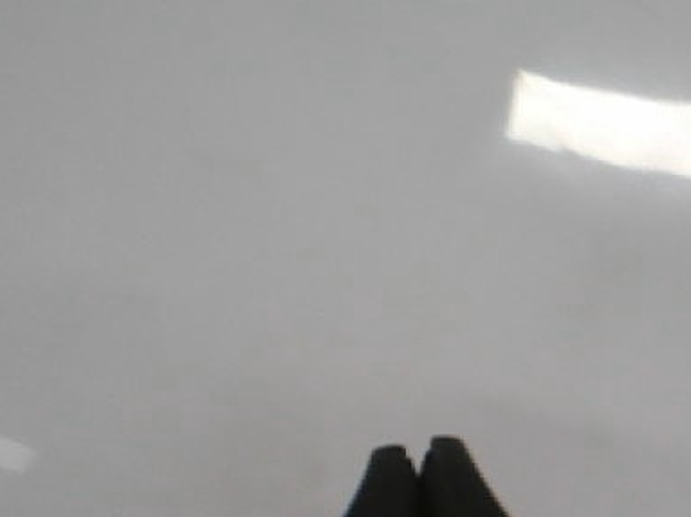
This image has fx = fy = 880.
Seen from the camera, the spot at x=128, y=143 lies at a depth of 260 millimetres.
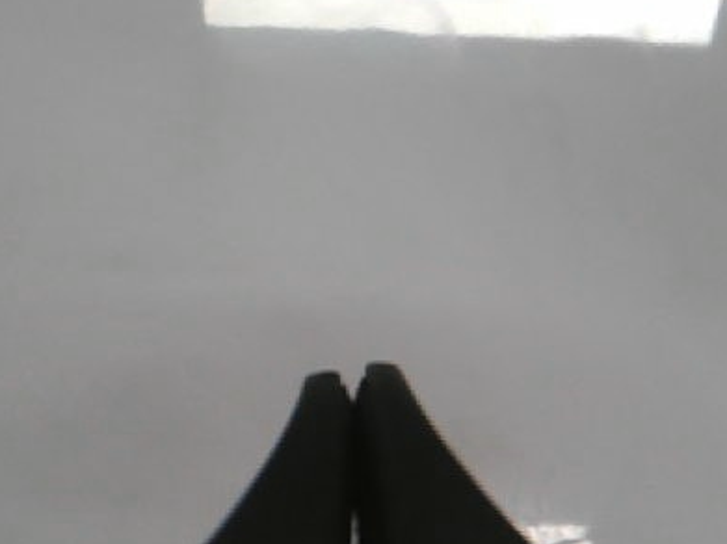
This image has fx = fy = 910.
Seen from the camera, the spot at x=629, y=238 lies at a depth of 208 millimetres.
